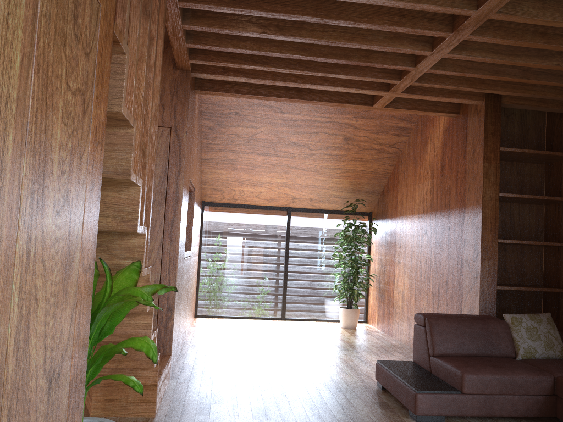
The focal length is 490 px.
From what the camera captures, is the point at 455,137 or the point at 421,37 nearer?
the point at 421,37

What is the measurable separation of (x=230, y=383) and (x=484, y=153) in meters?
2.69

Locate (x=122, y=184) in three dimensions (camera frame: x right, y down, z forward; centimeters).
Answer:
(-62, -11, 181)

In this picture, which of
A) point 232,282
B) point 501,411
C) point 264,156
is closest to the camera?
point 501,411

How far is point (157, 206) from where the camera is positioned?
3599 millimetres

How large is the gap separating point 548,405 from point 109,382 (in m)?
2.65

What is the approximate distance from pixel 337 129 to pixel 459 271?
2154 millimetres

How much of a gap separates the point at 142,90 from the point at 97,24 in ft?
2.82

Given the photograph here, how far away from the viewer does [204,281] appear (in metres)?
6.58

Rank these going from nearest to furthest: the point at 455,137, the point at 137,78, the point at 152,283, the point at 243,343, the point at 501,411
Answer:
the point at 137,78
the point at 501,411
the point at 152,283
the point at 455,137
the point at 243,343

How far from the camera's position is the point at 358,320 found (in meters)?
6.31

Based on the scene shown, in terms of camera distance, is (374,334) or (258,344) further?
(374,334)

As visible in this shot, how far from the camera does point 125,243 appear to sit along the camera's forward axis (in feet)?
6.65

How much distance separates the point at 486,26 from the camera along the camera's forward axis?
2.86m

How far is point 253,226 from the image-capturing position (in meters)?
6.71

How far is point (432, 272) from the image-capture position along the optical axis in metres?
4.79

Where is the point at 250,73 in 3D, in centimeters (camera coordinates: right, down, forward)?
(-30, -109, 378)

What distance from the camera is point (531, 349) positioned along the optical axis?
3.45 metres

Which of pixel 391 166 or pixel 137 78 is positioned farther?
pixel 391 166

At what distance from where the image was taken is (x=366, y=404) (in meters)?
3.21

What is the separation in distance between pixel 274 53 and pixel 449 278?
2.56m

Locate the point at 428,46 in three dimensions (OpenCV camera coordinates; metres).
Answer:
(0.89, -1.07, 3.11)

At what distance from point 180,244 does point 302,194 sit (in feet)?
9.97
